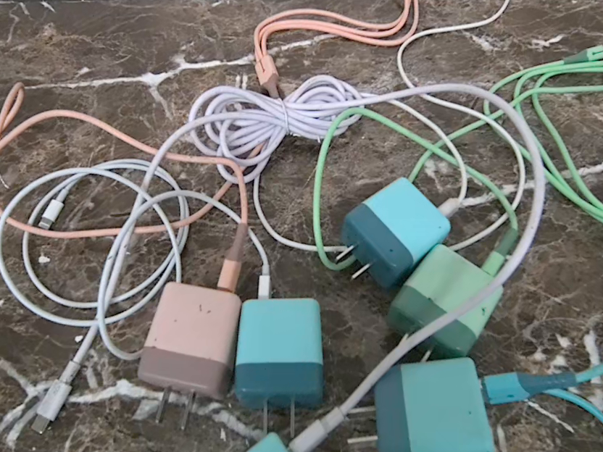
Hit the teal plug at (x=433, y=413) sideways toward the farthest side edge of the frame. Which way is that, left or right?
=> left
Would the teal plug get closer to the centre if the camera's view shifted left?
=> no
